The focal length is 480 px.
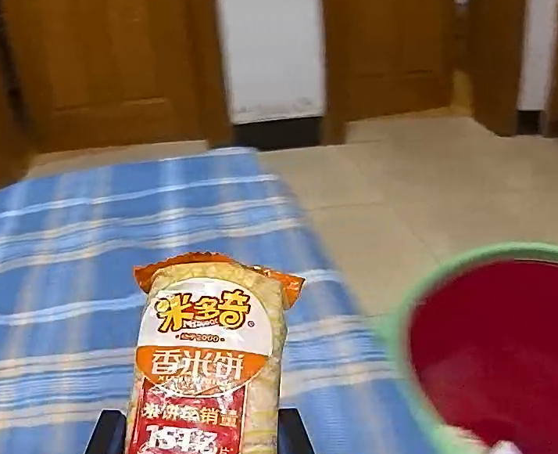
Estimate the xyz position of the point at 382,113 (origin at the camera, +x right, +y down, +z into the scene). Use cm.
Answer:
(49.8, -54.5, 222.5)

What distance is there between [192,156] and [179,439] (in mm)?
399

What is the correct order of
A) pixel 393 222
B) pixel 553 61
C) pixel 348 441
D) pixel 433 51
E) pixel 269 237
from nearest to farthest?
pixel 348 441, pixel 269 237, pixel 393 222, pixel 553 61, pixel 433 51

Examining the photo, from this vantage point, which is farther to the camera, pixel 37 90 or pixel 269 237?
pixel 37 90

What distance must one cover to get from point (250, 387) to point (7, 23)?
213.7 cm

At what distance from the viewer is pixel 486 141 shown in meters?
2.00

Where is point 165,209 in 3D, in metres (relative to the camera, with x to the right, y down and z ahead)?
(-0.092, -0.015, 0.385)

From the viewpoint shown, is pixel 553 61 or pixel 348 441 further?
pixel 553 61

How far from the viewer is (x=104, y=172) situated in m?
0.45

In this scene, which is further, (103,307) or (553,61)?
(553,61)

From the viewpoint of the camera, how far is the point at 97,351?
0.25m

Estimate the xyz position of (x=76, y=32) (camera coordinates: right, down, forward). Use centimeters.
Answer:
(-78.5, -82.2, 173.8)

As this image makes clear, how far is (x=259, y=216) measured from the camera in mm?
373

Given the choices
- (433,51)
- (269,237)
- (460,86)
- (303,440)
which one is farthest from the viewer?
(460,86)

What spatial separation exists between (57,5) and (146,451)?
203.2 cm

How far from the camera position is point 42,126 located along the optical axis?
6.342ft

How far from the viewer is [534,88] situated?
2.00 m

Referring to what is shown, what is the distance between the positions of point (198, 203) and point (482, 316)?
0.25 metres

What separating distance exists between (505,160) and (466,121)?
0.43 meters

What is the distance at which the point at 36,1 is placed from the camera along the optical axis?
165.2cm

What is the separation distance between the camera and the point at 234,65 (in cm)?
167.2

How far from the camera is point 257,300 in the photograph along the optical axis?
126 mm

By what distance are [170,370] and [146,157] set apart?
6.050 ft
